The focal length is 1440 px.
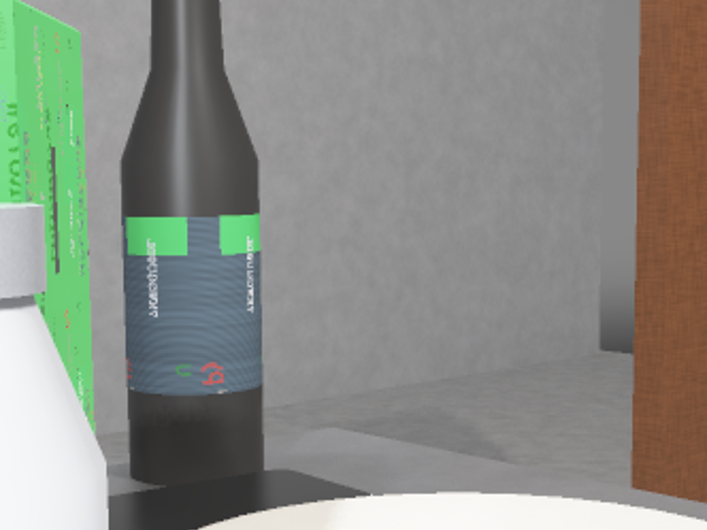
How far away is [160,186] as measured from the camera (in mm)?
601

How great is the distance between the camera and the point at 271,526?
18.53 inches

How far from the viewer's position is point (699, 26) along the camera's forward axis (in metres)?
2.052

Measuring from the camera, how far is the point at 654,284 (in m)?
2.049

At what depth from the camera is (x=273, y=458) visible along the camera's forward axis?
0.666 metres

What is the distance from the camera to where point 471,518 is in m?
0.490

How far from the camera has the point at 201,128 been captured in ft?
1.981
